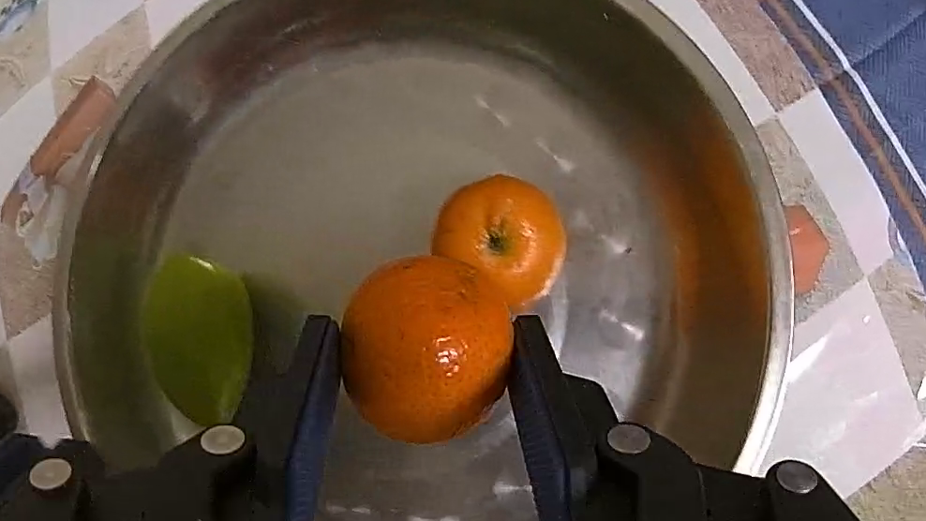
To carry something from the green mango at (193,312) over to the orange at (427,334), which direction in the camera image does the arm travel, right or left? right
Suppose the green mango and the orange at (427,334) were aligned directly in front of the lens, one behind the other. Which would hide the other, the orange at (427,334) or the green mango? the orange
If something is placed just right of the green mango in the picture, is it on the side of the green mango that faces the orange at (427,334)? yes
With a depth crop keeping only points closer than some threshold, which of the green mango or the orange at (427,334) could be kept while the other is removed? the orange
